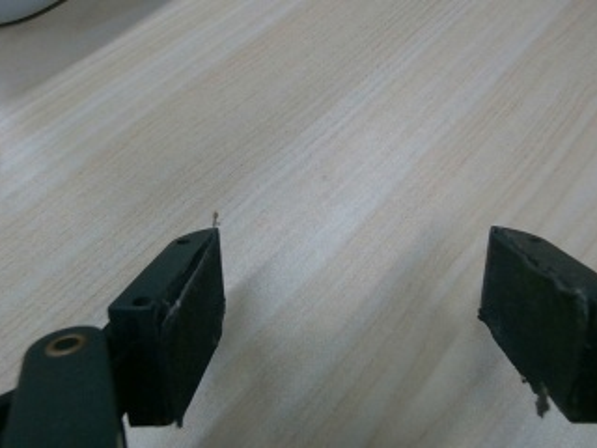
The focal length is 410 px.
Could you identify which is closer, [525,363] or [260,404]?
[525,363]

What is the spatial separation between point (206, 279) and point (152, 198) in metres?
0.057

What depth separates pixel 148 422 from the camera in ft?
0.224

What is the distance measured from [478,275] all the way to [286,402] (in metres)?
0.066

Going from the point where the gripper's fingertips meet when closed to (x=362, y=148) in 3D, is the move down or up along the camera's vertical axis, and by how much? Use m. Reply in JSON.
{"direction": "up", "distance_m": 0.033}

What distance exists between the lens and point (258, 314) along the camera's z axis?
0.375 ft

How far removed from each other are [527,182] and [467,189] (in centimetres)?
2.1

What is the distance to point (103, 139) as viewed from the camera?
14.0cm

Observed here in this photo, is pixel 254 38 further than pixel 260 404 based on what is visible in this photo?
Yes

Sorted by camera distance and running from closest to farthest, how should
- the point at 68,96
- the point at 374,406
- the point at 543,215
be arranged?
the point at 374,406 < the point at 543,215 < the point at 68,96

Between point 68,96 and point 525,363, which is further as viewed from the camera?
point 68,96

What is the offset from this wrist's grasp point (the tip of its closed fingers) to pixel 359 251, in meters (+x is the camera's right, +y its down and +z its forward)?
(0.002, 0.001, 0.009)

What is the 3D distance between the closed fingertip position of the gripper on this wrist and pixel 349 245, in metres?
0.010

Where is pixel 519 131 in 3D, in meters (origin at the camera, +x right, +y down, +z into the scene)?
(0.078, -0.033, 0.138)

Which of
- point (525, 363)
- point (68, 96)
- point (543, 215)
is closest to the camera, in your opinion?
point (525, 363)

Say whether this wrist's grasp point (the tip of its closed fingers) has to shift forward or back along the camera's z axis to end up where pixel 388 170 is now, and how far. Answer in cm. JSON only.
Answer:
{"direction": "forward", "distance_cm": 2.0}

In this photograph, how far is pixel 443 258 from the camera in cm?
12.0

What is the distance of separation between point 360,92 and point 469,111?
0.130 ft

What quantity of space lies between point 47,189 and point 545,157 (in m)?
0.164

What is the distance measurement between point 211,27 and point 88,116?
0.190 feet

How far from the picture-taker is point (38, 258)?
0.123 metres

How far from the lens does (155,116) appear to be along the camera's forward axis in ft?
0.469

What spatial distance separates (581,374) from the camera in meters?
0.063

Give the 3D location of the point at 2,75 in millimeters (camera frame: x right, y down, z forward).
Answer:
(-106, -53, 152)

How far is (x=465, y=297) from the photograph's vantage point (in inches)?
4.51

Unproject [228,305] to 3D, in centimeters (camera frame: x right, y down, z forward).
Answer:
(-2.0, 2.3, 11.6)

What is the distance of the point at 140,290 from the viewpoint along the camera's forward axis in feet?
0.226
